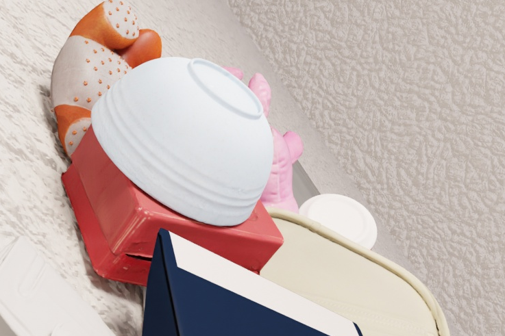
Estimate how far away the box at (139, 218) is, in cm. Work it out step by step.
Endpoints: (62, 176), (265, 265)
True span ≈ 18.4 cm
Apparent span = √((265 - 62)² + (265 - 176)²) = 222 px
Focal length ≈ 630 px
Distance = focal length × true span / apparent span = 630 × 18.4 / 222 = 52.2 cm
